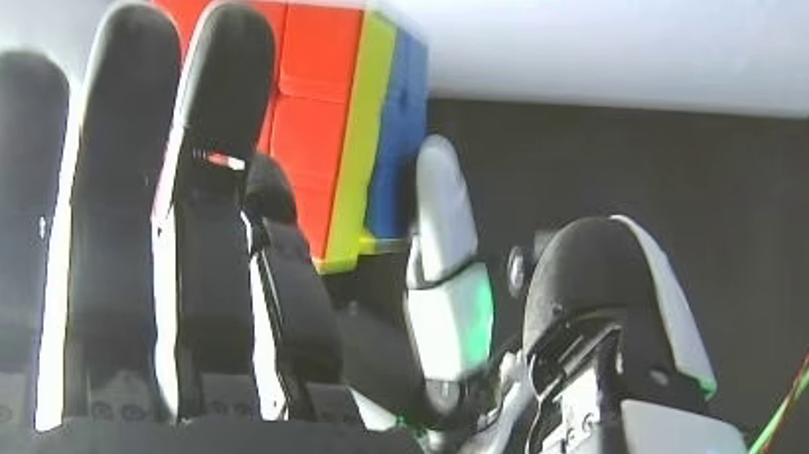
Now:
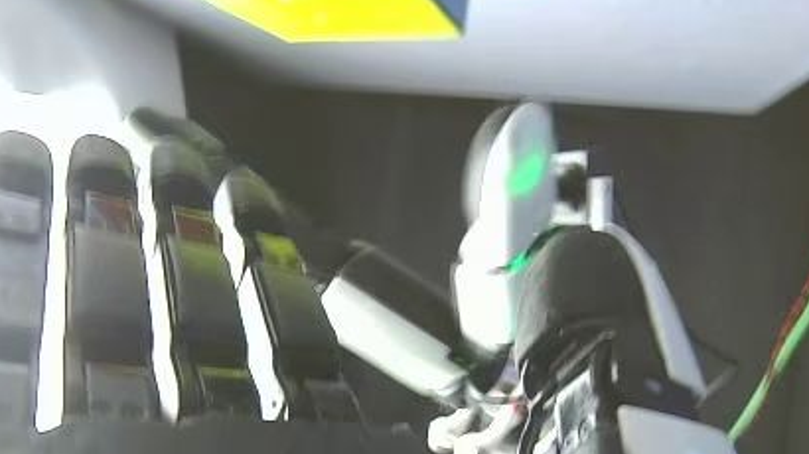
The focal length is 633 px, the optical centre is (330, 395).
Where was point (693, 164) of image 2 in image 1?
[744, 168]
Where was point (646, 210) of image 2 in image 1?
[695, 213]
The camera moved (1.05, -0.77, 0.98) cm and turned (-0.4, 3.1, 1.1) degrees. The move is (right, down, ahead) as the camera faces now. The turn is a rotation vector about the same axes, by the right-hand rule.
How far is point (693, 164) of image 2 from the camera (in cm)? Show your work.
Match in image 1: (744, 168)
Lens distortion: too large to triangulate
Estimated depth ≈ 88.7 cm
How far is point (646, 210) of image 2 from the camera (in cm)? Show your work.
Match in image 1: (695, 213)
Lens distortion: too large to triangulate
Estimated depth ≈ 90.5 cm
